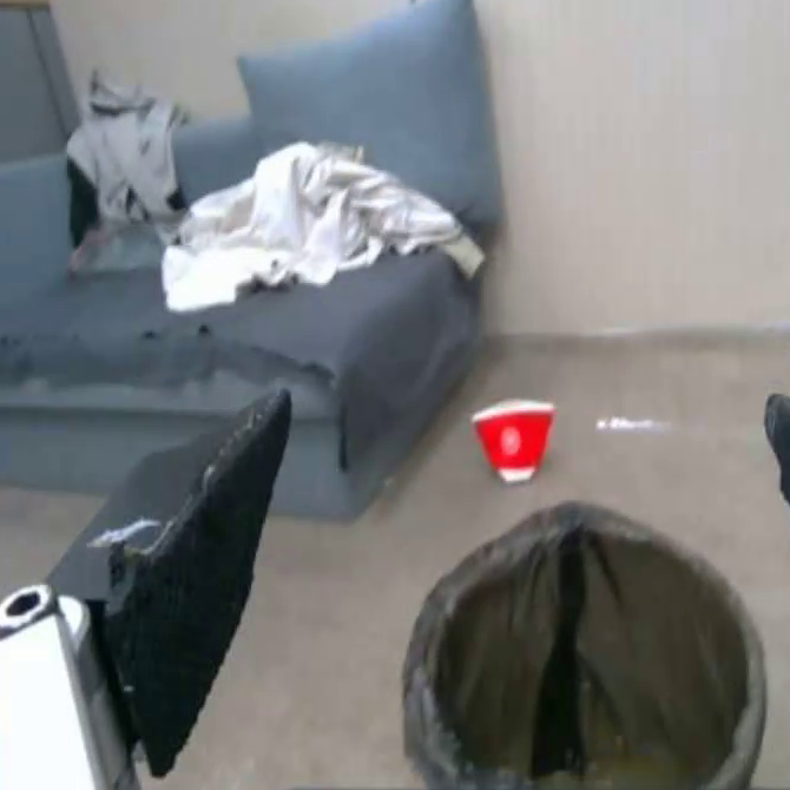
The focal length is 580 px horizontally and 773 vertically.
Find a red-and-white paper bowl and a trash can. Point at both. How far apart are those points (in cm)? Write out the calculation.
Red-and-white paper bowl: pixel (512, 427), depth ≈ 107.7 cm
Trash can: pixel (583, 657), depth ≈ 55.4 cm
Gap across the image ≈ 15.5 cm
Depth gap = 107.7 - 55.4 = 52.3 cm
Total distance = sqrt(gap across the image^2 + depth gap^2) = sqrt(15.5^2 + 52.3^2) = 54.5 cm
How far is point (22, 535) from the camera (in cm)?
124.2
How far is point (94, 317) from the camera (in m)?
1.259
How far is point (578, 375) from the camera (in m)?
1.404
